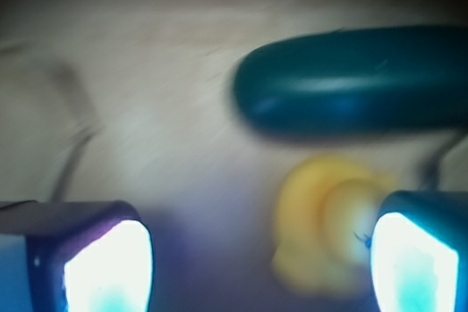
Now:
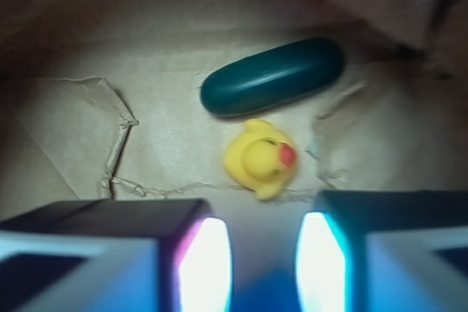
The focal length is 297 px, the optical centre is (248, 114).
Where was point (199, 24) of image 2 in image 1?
out of view
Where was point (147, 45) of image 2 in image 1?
out of view
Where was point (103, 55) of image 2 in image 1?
[50, 4]
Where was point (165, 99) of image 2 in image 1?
[154, 94]
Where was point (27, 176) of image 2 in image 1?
out of view
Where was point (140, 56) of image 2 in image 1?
[114, 11]
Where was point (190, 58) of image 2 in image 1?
[205, 22]
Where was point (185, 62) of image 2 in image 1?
[196, 28]
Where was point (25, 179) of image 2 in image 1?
out of view
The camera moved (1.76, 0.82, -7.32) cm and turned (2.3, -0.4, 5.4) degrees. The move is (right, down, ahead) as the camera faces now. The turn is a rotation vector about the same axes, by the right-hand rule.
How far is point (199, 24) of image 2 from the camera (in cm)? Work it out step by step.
In image 1: out of view, so can't triangulate
Depth by eye ≈ 15.7 cm
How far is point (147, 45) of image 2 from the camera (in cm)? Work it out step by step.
In image 1: out of view, so can't triangulate
Depth by eye ≈ 16.1 cm
